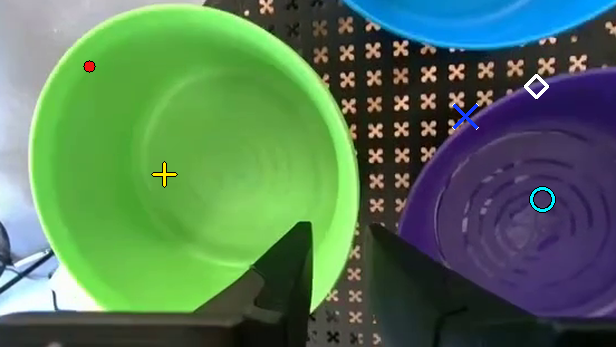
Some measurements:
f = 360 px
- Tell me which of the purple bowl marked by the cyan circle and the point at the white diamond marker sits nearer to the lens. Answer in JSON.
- {"answer": "point at the white diamond marker"}
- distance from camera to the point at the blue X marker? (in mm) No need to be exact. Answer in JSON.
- {"answer_mm": 157}
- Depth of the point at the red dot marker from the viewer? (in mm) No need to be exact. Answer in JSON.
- {"answer_mm": 130}
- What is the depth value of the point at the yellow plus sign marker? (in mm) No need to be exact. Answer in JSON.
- {"answer_mm": 170}
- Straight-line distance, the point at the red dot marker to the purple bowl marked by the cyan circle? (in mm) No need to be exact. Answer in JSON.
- {"answer_mm": 191}
